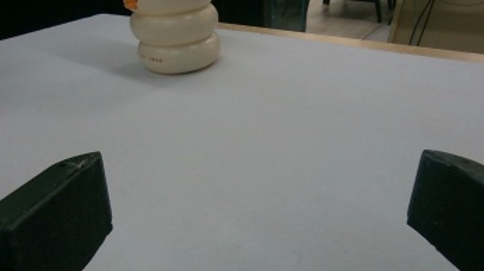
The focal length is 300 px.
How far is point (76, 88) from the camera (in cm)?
34.9
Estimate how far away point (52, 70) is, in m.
0.400
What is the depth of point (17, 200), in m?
0.062
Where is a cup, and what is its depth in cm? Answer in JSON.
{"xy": [175, 38], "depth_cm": 33.0}
